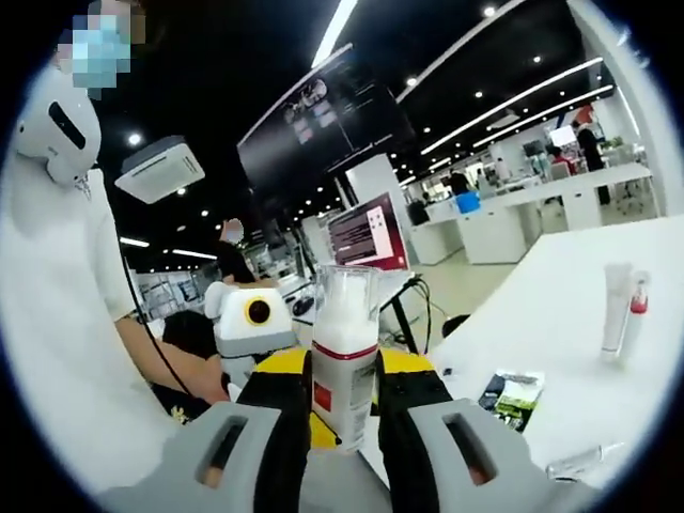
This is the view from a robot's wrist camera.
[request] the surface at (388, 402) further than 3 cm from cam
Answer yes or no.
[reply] yes
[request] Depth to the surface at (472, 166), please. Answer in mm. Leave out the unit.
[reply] 4671
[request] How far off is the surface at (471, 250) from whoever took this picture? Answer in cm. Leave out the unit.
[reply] 278.1
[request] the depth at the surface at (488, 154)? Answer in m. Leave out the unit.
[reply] 4.430
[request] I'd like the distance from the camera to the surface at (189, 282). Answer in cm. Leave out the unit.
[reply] 450.2
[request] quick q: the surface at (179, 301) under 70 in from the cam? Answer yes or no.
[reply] no
